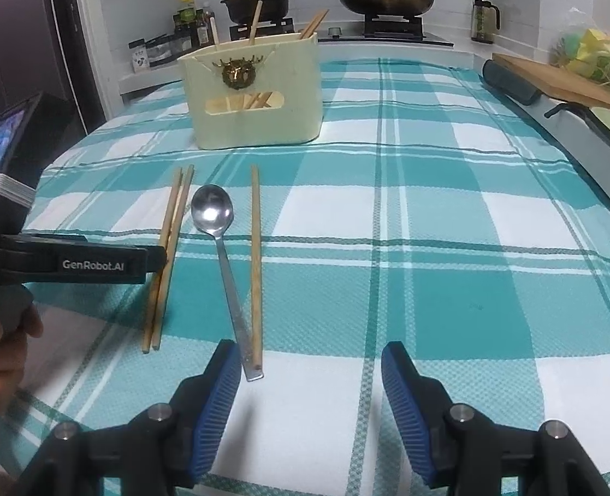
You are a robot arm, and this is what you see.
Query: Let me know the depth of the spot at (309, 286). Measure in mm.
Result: around 209 millimeters
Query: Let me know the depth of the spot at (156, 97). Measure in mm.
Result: around 720 millimeters
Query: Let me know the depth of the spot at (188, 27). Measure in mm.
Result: around 1058 millimeters
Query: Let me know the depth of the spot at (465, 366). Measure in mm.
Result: around 152 millimeters
